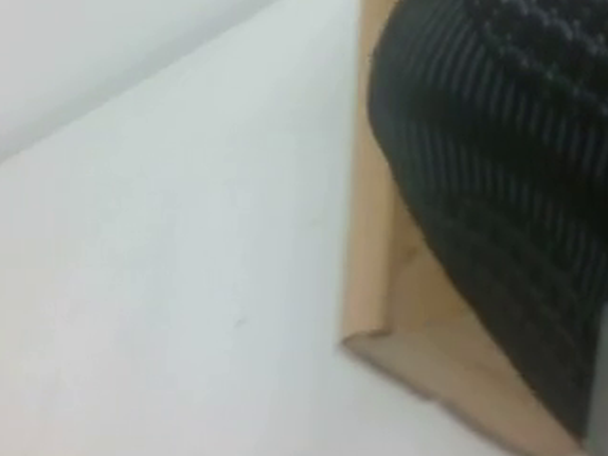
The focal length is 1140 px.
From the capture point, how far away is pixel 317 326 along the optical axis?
67.9 cm

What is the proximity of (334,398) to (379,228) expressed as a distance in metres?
0.21

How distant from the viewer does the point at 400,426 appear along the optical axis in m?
0.59

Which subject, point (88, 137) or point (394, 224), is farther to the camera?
point (88, 137)

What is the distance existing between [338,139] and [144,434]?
232 mm

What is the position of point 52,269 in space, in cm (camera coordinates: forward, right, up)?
(95.9, -21.2, -3.5)

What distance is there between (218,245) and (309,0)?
210 mm

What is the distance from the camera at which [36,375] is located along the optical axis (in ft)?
2.94

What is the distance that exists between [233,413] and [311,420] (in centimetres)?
7.0

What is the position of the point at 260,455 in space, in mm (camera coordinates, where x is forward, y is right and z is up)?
(662, -25, -130)

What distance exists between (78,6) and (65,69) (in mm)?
83

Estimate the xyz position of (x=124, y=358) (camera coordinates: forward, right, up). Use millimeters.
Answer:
(816, -128, -93)

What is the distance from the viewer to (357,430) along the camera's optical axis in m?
0.61

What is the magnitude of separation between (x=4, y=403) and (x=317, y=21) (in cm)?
39.1

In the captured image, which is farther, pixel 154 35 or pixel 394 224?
pixel 154 35

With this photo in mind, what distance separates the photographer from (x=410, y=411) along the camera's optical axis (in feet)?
1.95

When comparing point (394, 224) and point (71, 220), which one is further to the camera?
point (71, 220)

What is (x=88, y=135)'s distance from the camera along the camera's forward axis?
3.374 ft

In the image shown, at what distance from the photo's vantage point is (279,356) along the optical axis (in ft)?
2.27

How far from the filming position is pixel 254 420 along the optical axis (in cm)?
68.1

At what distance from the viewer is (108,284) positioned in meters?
0.88
